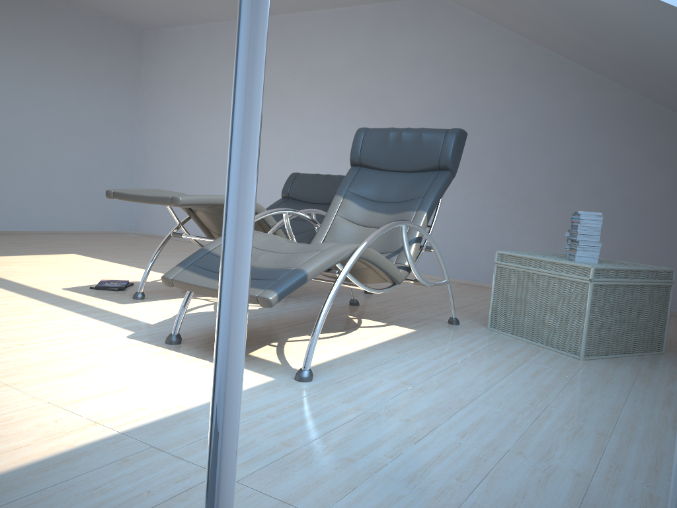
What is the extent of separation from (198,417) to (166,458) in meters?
0.31

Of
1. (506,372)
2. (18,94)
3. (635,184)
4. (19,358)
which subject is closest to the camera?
(19,358)

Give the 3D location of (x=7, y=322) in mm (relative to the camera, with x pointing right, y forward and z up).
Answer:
(-1644, 2914, -340)

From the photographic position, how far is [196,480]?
4.91 feet

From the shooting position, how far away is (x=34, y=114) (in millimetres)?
7235

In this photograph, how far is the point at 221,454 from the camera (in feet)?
0.62

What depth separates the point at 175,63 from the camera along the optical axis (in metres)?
8.13

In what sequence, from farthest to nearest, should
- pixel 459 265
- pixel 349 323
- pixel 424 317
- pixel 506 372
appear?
pixel 459 265
pixel 424 317
pixel 349 323
pixel 506 372

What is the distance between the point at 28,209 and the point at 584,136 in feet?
21.1

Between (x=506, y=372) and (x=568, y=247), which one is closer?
(x=506, y=372)

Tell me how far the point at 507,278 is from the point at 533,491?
2.20 m

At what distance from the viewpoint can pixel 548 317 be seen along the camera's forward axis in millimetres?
3360

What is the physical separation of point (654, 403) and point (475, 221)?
3.60 m

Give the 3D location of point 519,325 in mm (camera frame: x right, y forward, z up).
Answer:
(1101, 3571, -433)

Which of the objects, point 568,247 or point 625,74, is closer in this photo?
point 568,247

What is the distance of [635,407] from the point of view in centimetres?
241

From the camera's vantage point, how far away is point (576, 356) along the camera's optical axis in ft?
10.4

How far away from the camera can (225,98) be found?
7.66 m

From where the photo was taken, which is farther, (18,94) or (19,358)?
(18,94)

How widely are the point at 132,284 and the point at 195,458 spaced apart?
2.90m

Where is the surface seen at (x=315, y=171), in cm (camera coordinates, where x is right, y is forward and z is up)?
(-27, 696, 98)

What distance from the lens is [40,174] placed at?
7.39 m

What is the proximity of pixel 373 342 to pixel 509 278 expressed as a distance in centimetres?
105
